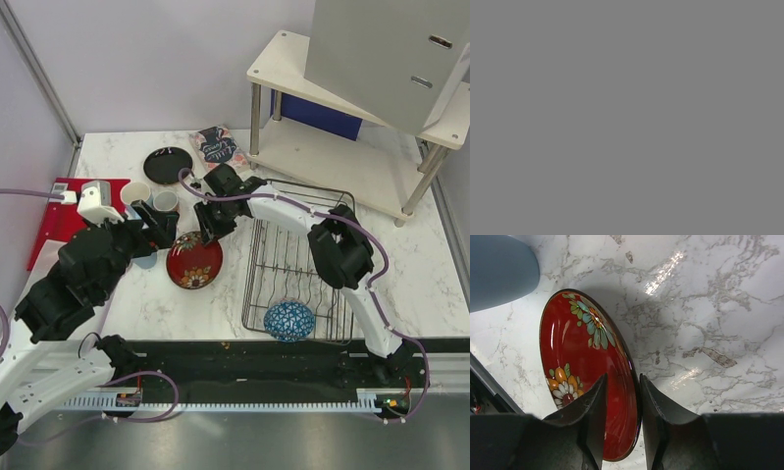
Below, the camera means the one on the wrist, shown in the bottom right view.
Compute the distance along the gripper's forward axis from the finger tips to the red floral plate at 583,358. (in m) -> 0.044 metres
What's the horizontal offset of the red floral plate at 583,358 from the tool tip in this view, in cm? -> 4.2 centimetres to the left
